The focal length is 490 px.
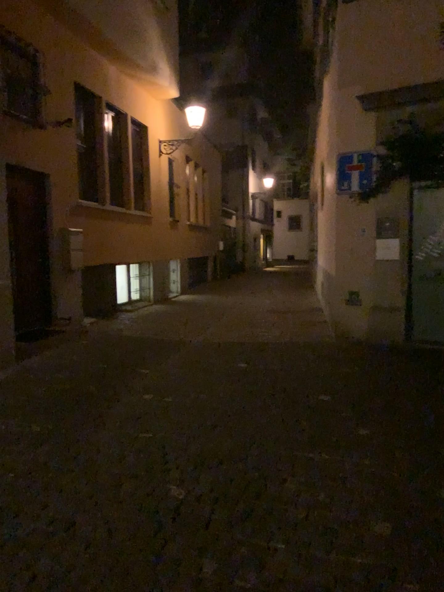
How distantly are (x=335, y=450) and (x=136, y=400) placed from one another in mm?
1970

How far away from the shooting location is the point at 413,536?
2.50 m

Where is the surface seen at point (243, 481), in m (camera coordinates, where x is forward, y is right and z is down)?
(3.08, 0.14, 1.20)

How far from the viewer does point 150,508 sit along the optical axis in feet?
9.20

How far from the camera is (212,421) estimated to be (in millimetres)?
4051

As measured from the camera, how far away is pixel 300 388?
4.78m

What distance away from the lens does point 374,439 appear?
142 inches

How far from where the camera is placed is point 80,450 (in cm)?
352

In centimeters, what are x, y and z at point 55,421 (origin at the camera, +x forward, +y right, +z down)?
(406, -137, 109)

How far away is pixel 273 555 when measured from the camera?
240 cm

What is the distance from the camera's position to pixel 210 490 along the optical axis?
117 inches

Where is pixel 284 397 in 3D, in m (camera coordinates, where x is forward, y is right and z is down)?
(4.55, 0.59, 1.00)

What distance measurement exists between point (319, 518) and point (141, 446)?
4.74 ft

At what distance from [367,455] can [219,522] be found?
1.24 m

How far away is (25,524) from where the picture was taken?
262cm
